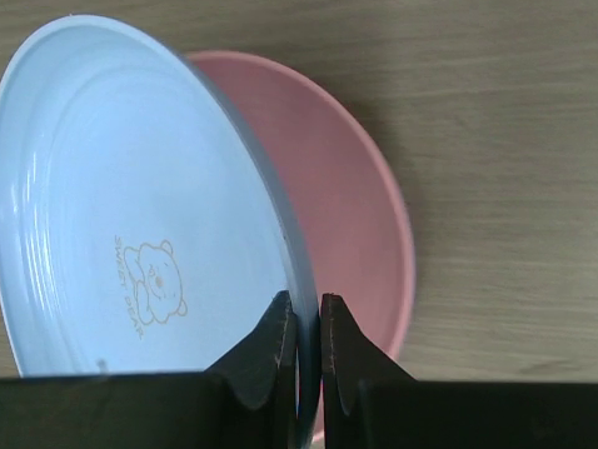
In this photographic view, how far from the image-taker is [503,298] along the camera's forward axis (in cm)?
23.8

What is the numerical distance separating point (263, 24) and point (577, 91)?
0.532 feet

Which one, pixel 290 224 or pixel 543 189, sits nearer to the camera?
pixel 290 224

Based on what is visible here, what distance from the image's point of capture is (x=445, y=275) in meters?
0.25

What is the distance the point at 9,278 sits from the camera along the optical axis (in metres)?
0.24

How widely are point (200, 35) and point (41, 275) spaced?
0.15 metres

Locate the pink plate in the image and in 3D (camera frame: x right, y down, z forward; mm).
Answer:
(350, 209), at (27, -8, 256)

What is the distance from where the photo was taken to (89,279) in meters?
0.22

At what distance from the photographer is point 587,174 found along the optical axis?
0.22 m

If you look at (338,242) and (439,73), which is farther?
(338,242)

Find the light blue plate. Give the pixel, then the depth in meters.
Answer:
(133,209), 0.193 meters

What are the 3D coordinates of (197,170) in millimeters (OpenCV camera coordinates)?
(-34, -18, 168)

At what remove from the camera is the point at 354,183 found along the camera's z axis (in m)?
0.25

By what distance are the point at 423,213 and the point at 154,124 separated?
0.454 feet

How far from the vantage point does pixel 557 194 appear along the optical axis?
0.741 feet

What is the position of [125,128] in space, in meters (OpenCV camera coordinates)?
(-0.064, -0.035, 0.184)

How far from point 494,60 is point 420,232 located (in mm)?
89

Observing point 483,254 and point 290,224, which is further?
point 483,254

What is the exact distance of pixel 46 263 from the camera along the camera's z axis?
230mm
